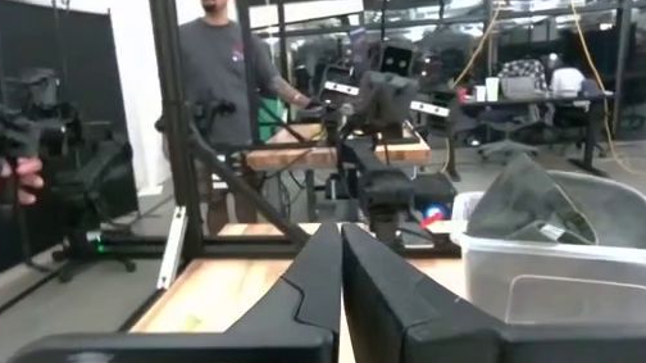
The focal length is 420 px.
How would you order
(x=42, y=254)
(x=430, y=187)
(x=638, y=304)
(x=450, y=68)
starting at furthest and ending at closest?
(x=450, y=68), (x=42, y=254), (x=430, y=187), (x=638, y=304)

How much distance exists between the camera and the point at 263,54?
1.94 m

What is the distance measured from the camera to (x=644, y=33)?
172.23 inches

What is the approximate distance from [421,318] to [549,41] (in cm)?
529.5

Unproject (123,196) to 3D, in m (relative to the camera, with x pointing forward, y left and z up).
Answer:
(3.465, 1.690, -0.129)

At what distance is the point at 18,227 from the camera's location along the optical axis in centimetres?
273.8

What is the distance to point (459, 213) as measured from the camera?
0.55 metres

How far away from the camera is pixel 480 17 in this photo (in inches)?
180.37

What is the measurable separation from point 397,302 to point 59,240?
355.9 centimetres

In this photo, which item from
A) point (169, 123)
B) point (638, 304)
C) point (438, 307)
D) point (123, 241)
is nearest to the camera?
point (438, 307)

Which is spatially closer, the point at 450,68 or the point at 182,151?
the point at 182,151

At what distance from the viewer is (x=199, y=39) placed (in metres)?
2.03

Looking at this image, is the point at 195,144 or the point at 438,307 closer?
the point at 438,307

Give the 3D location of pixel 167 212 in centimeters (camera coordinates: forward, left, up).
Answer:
(377.7, 143.1, -28.0)

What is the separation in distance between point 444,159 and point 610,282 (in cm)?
445.9

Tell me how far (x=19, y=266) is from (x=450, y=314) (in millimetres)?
3473

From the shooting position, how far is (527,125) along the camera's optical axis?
195.81 inches

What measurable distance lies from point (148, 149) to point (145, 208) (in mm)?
558

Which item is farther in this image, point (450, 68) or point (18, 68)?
point (450, 68)

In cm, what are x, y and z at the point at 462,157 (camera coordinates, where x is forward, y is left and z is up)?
(518.5, -170.4, 30.3)

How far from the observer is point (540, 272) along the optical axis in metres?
0.44

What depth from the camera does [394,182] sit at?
2.390ft

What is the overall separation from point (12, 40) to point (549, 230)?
127.01 inches
